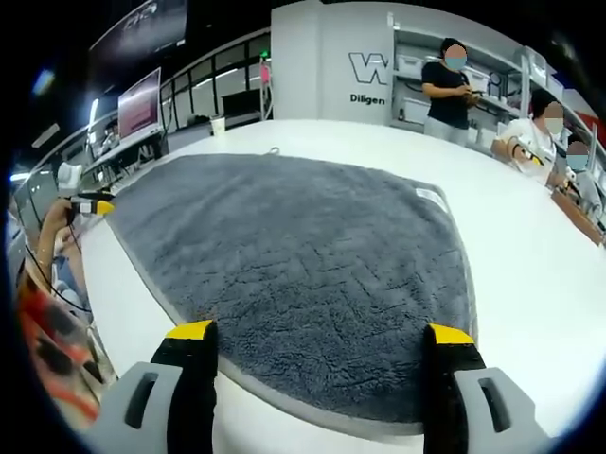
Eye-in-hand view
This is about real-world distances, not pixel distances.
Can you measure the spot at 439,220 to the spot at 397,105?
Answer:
~241.3 centimetres
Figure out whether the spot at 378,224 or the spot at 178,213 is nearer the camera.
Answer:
It's the spot at 378,224.
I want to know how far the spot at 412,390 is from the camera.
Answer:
I'd say 7.7 centimetres.
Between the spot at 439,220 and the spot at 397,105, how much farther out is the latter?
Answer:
It's 166.2 centimetres deeper.
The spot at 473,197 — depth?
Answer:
The spot at 473,197 sits about 27.1 centimetres away.
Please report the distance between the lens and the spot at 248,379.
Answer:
8.8 centimetres.
